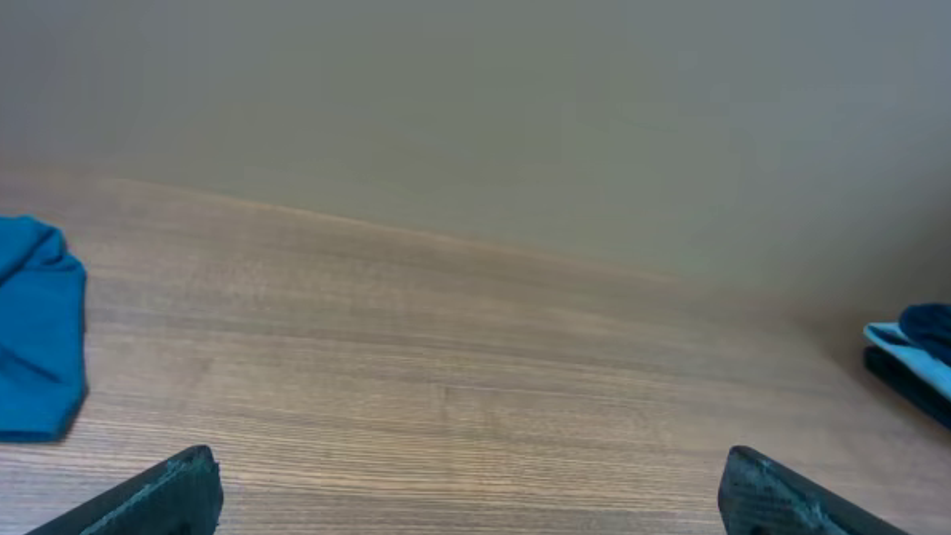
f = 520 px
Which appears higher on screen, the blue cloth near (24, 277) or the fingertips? The blue cloth near (24, 277) is higher in the picture.
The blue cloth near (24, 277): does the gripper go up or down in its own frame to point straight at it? It's down.
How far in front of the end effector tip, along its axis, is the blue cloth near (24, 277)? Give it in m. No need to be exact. Roughly 0.25 m.
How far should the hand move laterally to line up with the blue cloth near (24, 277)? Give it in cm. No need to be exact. About 31 cm left, I think.
